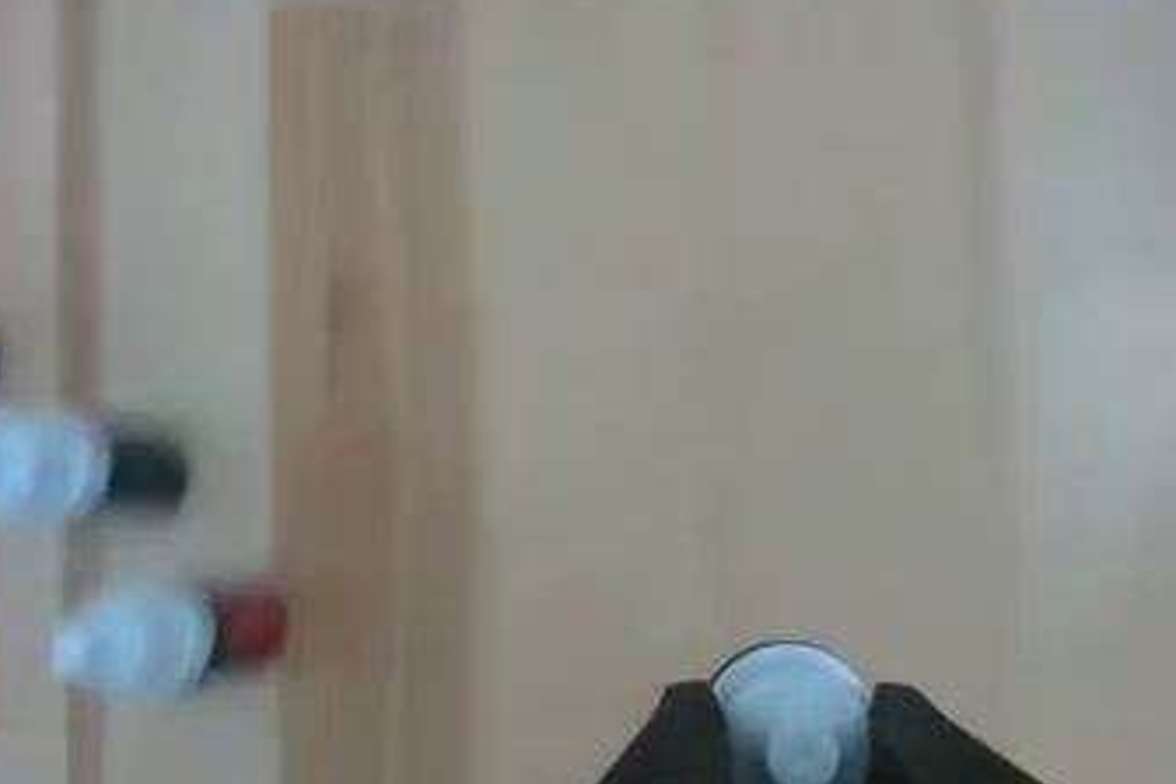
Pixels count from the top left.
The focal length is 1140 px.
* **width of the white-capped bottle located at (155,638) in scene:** 0.018 m
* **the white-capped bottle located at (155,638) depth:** 0.177 m
